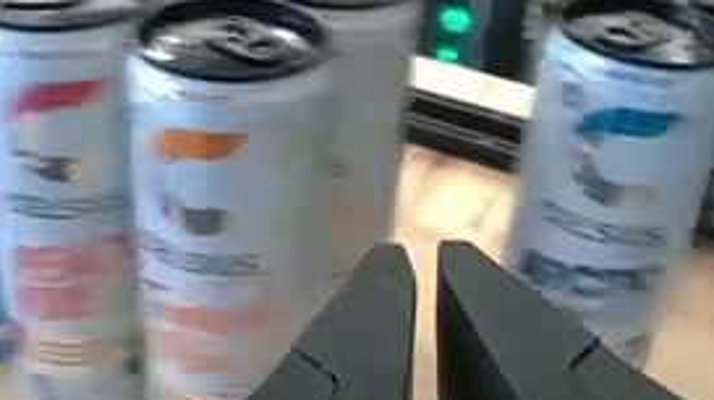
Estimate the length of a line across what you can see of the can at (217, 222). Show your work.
Actual span ≈ 5.5 cm
Edges: (135, 226), (328, 219)
Apparent span = √((328 − 135)² + (226 − 219)²) = 193 px
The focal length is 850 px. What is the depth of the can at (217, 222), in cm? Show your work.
Distance from the camera = focal length × actual span ÷ apparent span = 850 × 5.5 ÷ 193 = 24.2 cm
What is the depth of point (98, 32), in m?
0.23
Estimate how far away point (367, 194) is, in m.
0.29
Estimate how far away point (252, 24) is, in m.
0.24
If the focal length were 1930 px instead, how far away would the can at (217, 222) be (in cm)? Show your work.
Distance from the camera = focal length × actual span ÷ apparent span = 1930 × 5.5 ÷ 193 = 55.0 cm
